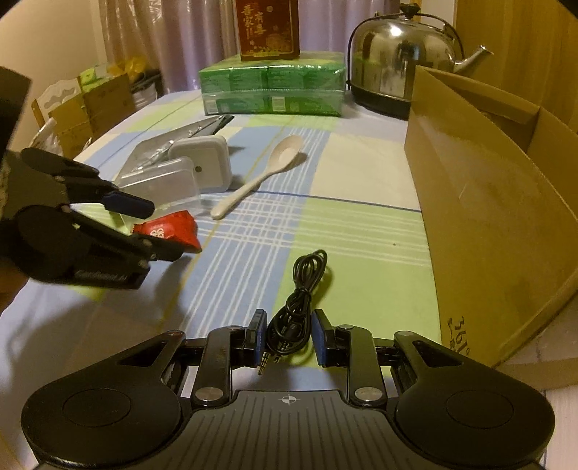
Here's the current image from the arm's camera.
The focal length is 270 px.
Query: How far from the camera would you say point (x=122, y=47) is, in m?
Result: approx. 1.225 meters
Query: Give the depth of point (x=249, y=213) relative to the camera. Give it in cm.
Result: approx. 25.5 centimeters
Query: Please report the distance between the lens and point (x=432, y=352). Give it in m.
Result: approx. 0.071 meters
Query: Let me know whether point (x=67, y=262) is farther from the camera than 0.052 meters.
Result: yes
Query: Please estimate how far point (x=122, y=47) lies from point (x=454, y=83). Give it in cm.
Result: approx. 194.1 centimeters
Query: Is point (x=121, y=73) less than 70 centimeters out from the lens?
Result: no
